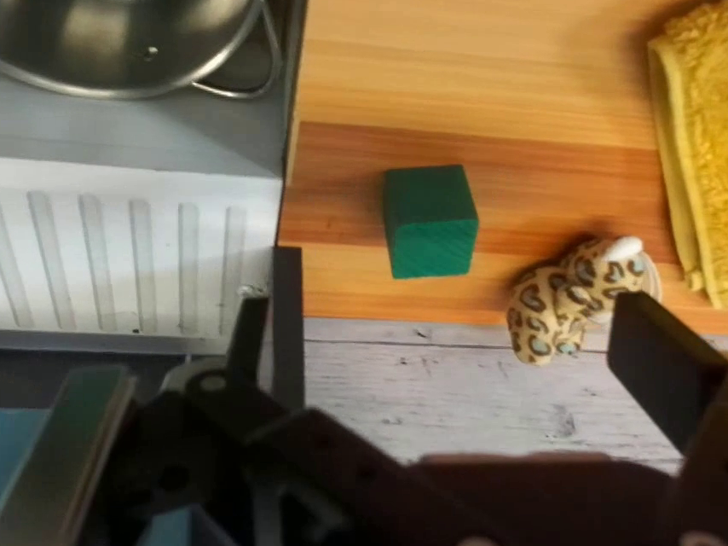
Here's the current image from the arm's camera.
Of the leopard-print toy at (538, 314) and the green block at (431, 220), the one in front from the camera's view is the green block.
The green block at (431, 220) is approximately 3.2 centimetres in width.
